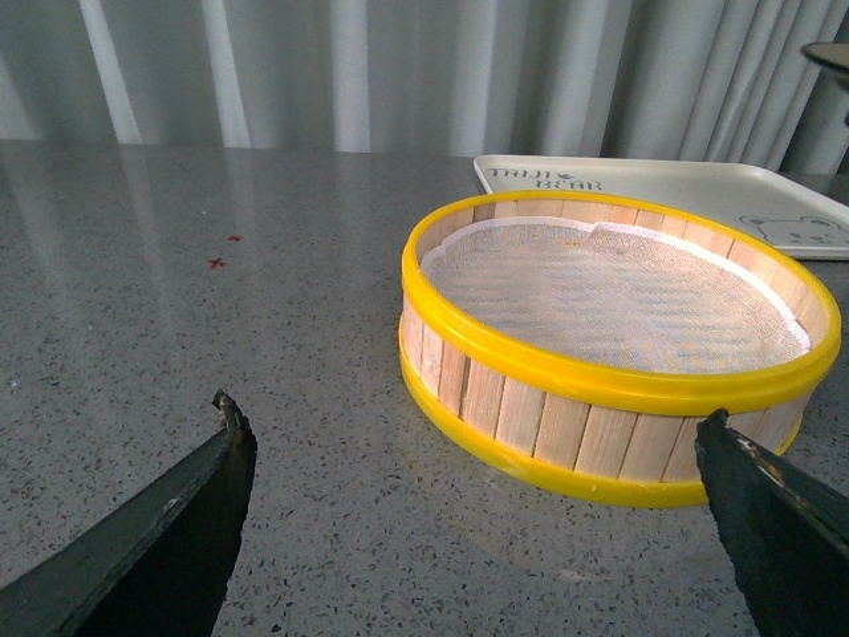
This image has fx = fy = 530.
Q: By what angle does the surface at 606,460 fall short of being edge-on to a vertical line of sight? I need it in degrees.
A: 0
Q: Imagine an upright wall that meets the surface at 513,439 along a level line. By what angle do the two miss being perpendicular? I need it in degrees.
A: 89
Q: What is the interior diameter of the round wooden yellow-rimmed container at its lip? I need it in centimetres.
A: 21
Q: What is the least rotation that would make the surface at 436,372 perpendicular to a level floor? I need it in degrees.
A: 1
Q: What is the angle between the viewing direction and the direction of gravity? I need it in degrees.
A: 59
